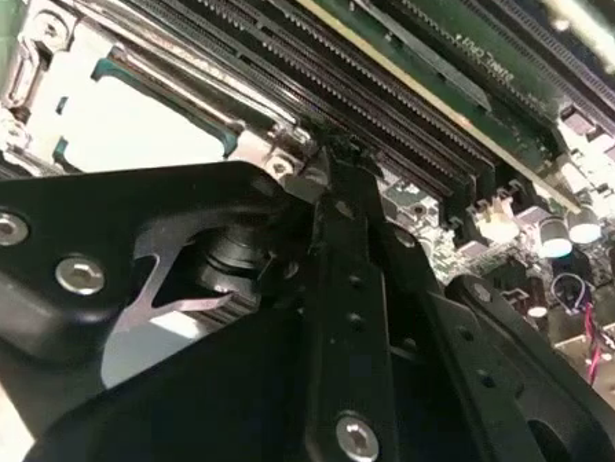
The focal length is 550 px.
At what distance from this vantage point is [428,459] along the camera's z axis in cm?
7.4

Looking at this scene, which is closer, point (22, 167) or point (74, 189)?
point (74, 189)

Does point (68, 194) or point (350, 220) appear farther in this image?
point (350, 220)

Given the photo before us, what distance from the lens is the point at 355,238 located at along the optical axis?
0.111 metres

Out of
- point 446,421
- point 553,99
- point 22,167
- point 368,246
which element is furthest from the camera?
point 22,167

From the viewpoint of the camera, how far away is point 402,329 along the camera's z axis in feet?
0.334

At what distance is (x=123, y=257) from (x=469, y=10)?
0.296ft

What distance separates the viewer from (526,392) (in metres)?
0.098

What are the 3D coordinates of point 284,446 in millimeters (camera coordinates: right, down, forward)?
(-3, 25, 66)

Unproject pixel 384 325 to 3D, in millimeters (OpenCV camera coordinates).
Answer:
(12, 14, 86)

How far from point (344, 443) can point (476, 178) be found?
0.103 meters

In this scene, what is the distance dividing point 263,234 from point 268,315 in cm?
3.0

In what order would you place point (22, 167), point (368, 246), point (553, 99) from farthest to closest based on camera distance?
point (22, 167) → point (553, 99) → point (368, 246)

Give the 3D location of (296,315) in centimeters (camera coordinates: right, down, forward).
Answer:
(-0.2, 1.3, 8.8)

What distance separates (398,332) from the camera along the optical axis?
0.103m

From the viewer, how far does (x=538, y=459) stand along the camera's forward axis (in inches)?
2.86

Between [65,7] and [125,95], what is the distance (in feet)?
0.083

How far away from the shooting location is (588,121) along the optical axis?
0.133 meters

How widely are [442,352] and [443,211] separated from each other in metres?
0.077

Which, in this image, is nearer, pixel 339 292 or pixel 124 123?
pixel 339 292

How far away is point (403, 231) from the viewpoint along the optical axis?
0.423 feet

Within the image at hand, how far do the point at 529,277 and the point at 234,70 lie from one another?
117 mm

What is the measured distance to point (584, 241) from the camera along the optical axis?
0.155 m
